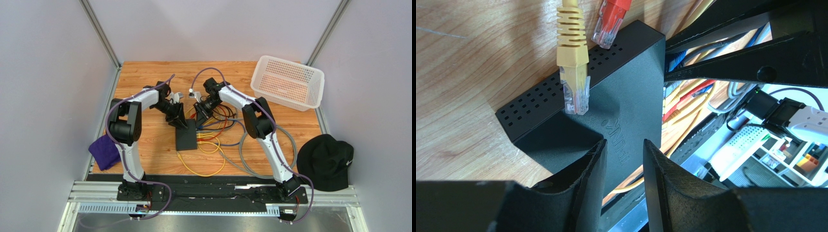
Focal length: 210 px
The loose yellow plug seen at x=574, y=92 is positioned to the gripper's left.
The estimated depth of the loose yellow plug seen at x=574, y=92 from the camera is 3.6 inches.
